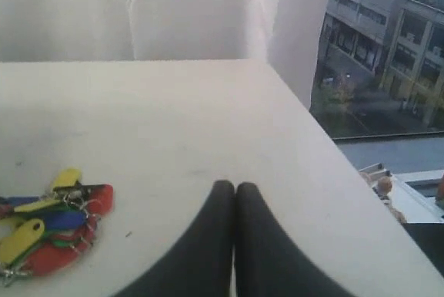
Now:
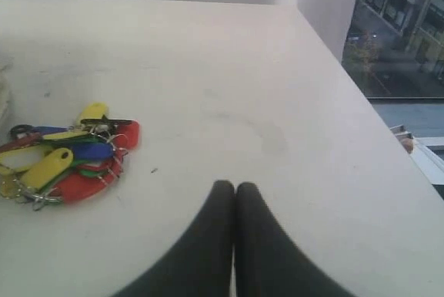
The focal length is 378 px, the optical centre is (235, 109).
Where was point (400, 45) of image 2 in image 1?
[373, 83]
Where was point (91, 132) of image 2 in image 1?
[64, 199]
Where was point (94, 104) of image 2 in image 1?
[67, 170]
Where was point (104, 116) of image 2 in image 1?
[77, 181]
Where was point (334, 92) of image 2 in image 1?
[304, 140]
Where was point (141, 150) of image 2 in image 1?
[116, 215]
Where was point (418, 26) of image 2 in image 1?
[389, 65]
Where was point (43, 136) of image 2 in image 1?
[14, 208]
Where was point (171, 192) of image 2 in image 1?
[144, 256]
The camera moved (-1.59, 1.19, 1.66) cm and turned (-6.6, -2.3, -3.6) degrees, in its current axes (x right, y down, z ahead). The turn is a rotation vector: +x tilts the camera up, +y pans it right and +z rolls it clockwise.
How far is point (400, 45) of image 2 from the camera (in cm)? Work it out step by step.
In image 1: (373, 83)
Lens distortion: small
Corrected for the turn = (373, 83) rotated by (6.6, 2.3, 3.6) degrees = (395, 47)
Shift in x = 395 − 400 = -5 px, too small to triangulate
Estimated depth ≈ 215.2 cm
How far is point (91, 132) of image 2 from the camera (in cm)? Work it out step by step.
In image 1: (64, 199)
Lens distortion: small
Corrected for the turn = (64, 199) rotated by (6.6, 2.3, 3.6) degrees = (81, 143)
Shift in y = 143 − 132 = 11 px
Pixels from centre = 143 − 109 = 34 px
Depth = (focal length × move down − pixels from centre × move ahead) / shift = (378 × 1.19 − 34 × 1.66) / 11 = (449.82 − 56.44) / 11 = 393.38 / 11 = 35.8 cm
